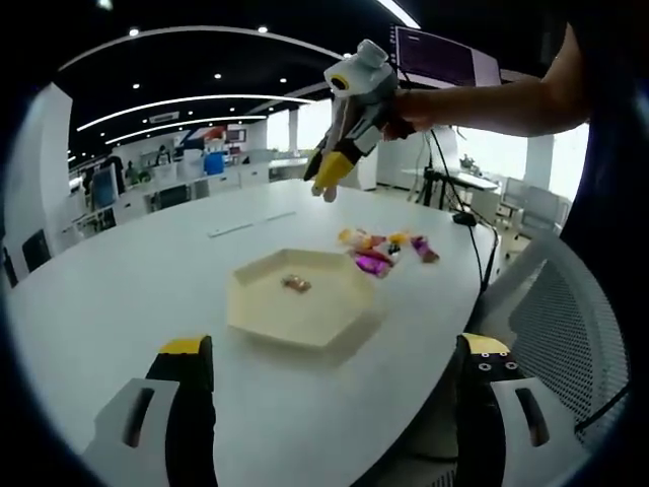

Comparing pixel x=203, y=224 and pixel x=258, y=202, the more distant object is pixel x=258, y=202.
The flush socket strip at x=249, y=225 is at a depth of 58.5 cm.
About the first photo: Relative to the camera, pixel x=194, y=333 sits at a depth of 22.7 cm.
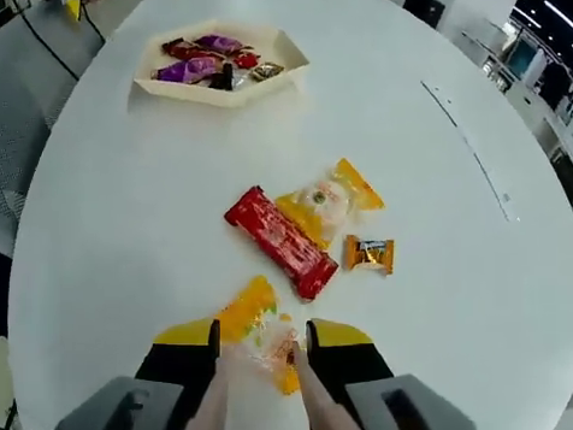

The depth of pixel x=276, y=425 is 12.1 cm.
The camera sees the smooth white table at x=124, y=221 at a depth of 16.6 cm.
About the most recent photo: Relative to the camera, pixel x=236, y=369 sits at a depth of 13.5 cm.
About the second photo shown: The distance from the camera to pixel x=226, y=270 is 16.6 cm.
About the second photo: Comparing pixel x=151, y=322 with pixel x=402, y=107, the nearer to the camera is pixel x=151, y=322.
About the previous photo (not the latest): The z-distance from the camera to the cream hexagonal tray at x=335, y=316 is 27.4 cm.
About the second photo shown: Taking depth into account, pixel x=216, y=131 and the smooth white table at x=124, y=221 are 11.6 cm apart.
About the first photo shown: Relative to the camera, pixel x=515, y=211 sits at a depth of 292.3 cm.
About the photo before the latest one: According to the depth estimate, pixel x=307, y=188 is 106.6 cm from the camera.
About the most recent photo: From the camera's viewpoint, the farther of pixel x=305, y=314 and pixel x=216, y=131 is pixel x=216, y=131.
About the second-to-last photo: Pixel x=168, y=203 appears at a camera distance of 229.6 cm.
